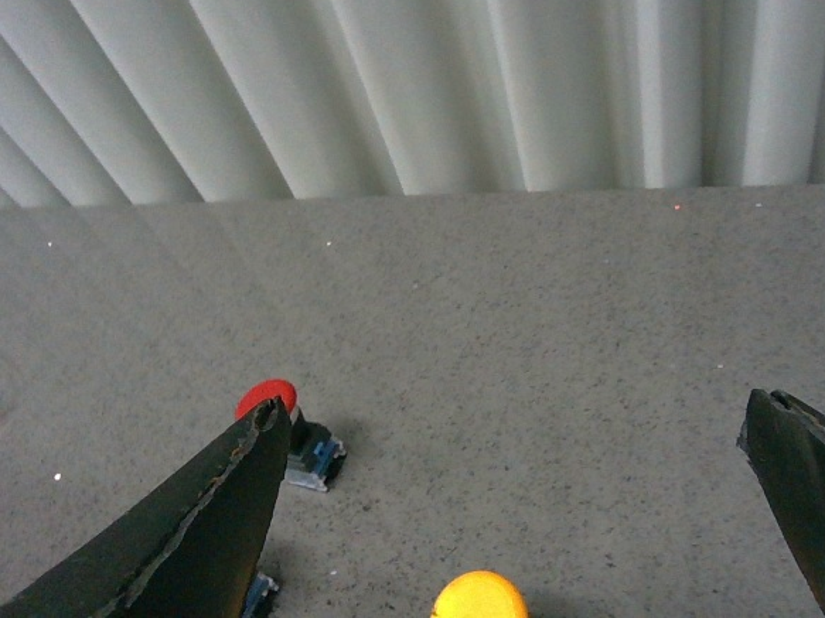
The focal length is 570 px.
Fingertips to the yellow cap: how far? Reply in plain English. Distance from the fingertips to the yellow cap: 15.6 centimeters.
